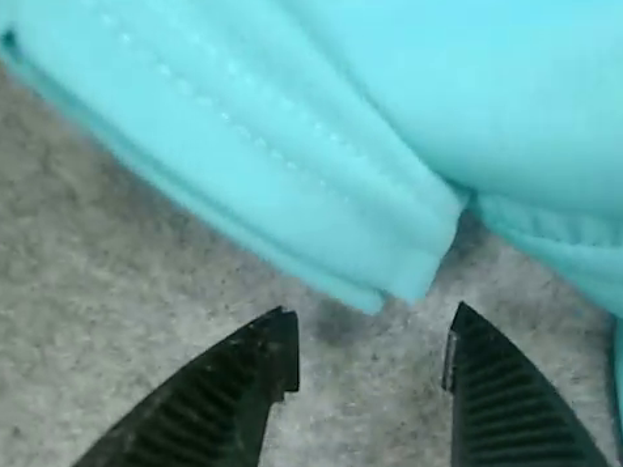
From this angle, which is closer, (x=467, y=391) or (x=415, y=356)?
(x=467, y=391)

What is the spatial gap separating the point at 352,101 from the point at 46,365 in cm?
9.5

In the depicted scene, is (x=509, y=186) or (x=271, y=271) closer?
(x=509, y=186)

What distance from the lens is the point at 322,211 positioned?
103 mm

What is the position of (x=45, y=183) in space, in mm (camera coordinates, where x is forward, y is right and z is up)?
(129, -56, 10)

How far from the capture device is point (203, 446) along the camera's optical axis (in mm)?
92

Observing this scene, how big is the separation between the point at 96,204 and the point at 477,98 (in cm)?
8.2

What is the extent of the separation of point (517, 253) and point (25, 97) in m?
0.110

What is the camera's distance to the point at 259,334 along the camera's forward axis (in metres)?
0.119

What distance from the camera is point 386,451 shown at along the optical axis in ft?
0.485

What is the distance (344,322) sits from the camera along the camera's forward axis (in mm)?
138

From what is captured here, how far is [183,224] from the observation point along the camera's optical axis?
13.1 cm

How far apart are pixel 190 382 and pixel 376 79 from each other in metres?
0.061

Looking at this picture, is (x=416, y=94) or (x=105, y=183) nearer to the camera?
(x=416, y=94)

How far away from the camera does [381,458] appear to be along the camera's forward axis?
14.8 cm

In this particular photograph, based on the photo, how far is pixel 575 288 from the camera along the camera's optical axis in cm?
13.6

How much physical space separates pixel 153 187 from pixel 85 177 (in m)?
0.014

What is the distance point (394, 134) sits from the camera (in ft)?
0.338

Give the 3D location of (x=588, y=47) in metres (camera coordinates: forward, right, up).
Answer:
(0.091, 0.043, 0.029)

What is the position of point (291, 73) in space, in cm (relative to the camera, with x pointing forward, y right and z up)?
(9.8, -0.3, 2.6)

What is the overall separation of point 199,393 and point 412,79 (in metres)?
0.064
